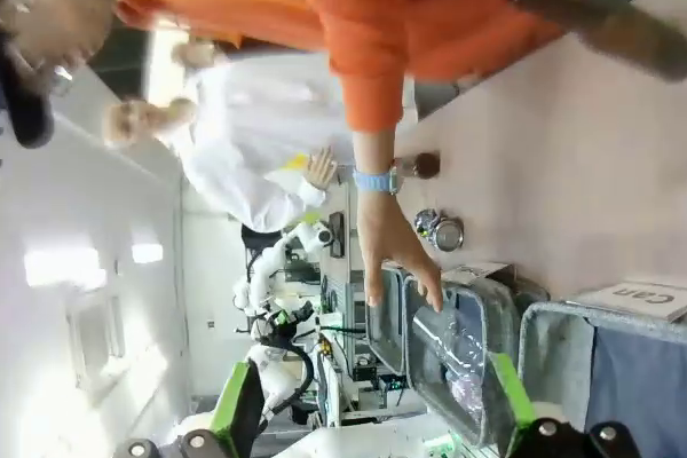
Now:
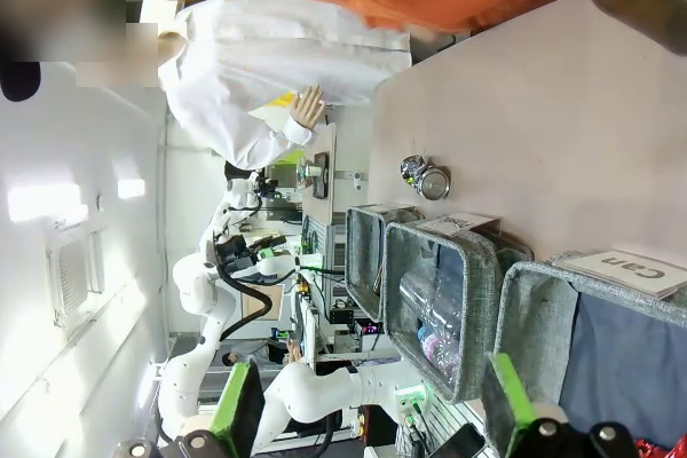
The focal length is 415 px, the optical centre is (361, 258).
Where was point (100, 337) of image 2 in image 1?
[122, 400]
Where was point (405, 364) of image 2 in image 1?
[431, 415]
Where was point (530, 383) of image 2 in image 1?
hidden
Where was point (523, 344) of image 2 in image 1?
[544, 382]
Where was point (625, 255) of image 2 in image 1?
[636, 285]
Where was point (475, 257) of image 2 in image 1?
[492, 302]
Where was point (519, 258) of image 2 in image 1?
[534, 299]
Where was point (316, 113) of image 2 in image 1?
[329, 174]
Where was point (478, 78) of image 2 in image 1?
[482, 128]
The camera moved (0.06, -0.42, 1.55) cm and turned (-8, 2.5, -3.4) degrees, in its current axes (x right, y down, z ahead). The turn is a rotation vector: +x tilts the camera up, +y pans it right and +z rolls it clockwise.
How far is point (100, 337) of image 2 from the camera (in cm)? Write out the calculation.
Same point in image 1: (122, 400)
Lens distortion: too large to triangulate
Depth: about 289.8 cm
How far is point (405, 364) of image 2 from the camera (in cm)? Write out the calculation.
Same point in image 1: (431, 415)
Lens distortion: too large to triangulate
Depth: about 113.1 cm
